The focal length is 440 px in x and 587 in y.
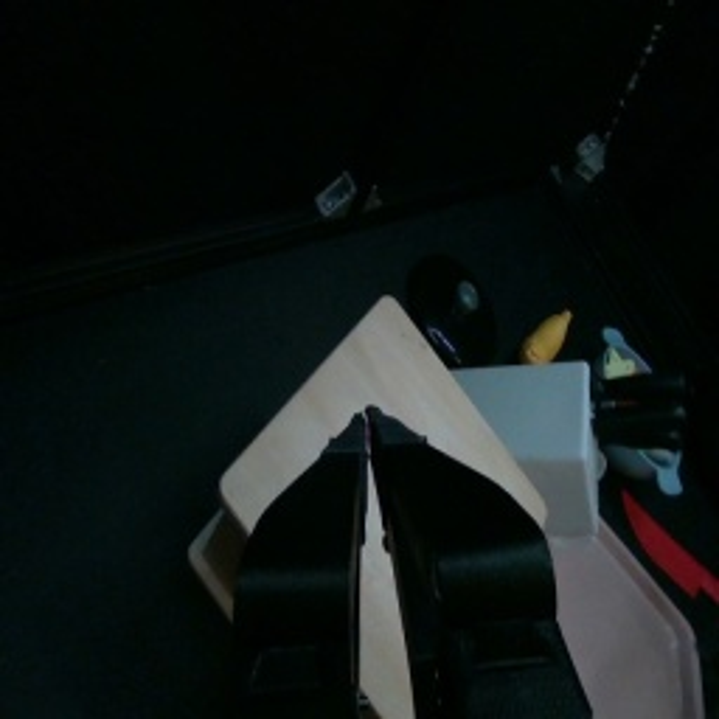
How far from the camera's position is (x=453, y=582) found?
0.233 feet

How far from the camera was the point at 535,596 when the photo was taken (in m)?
0.071

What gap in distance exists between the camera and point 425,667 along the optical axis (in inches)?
3.92

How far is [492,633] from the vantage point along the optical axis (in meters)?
0.071

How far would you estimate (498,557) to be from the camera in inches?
2.84

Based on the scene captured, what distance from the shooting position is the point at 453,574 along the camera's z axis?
2.81 inches

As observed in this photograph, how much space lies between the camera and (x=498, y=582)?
71mm

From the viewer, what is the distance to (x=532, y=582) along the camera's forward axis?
0.071m

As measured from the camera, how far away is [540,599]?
0.234ft
